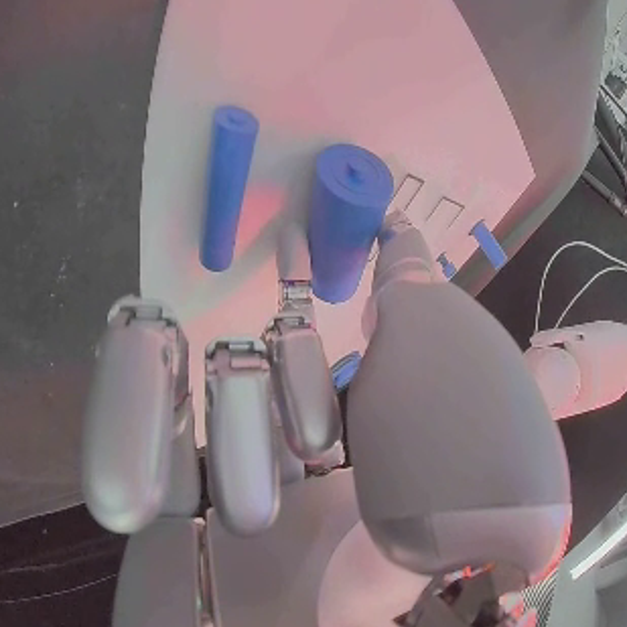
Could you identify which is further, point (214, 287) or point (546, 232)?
point (546, 232)

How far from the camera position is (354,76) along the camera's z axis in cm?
8.7

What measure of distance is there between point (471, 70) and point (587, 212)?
28.81 inches

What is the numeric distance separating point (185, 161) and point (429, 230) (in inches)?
5.83

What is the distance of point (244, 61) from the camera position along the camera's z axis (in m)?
0.068

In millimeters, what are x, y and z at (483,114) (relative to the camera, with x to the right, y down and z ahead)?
(105, -102, 134)

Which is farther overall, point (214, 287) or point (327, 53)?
point (214, 287)

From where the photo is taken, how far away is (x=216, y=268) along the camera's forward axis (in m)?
0.105

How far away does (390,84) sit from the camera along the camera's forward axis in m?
0.096

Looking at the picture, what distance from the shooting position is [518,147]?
0.186m

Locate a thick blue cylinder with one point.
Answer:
(350, 218)

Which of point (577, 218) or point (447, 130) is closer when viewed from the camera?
point (447, 130)

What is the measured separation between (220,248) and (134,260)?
0.135ft

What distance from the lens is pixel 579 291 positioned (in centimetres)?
49.4

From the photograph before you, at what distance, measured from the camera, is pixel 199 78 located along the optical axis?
0.066 m

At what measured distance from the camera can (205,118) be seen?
0.248 ft

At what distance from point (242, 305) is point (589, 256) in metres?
0.815

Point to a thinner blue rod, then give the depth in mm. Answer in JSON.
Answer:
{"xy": [228, 185], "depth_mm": 82}

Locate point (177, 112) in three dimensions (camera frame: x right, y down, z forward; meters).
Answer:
(-0.042, -0.048, 0.070)
